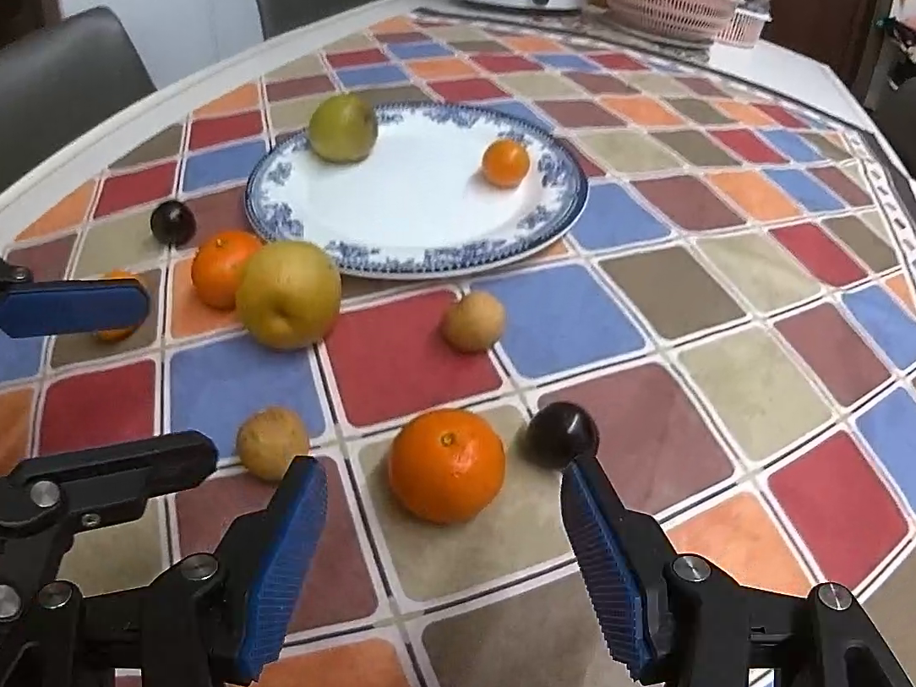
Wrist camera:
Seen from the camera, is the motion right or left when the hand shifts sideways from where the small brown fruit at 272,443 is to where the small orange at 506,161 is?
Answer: right
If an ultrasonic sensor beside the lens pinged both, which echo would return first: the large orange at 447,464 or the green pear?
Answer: the large orange
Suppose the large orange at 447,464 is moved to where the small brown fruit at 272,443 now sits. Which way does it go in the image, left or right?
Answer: left
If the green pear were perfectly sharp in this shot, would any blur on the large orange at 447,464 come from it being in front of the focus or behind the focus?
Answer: in front of the focus
